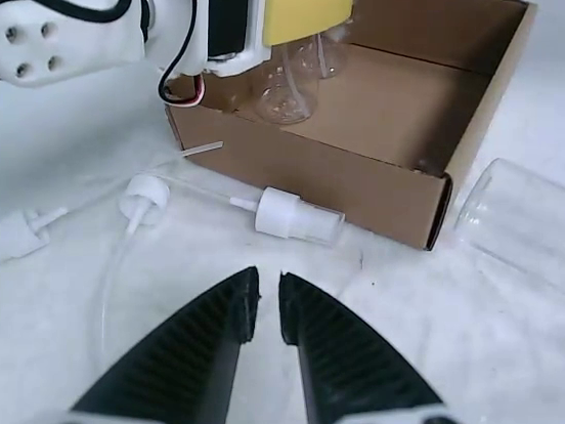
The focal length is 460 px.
Please determine how far apart the uncapped bottle at (540, 224) and the spot at (414, 353) are. [cm] Format: JSON
=> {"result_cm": 9.7}
Please determine how far apart the spot at (72, 336) and the spot at (217, 34) are. [cm] Format: JSON
=> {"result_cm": 15.1}
Find the distance between the spot at (9, 399) and the spot at (386, 171). [cm] Format: JSON
=> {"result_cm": 19.1}
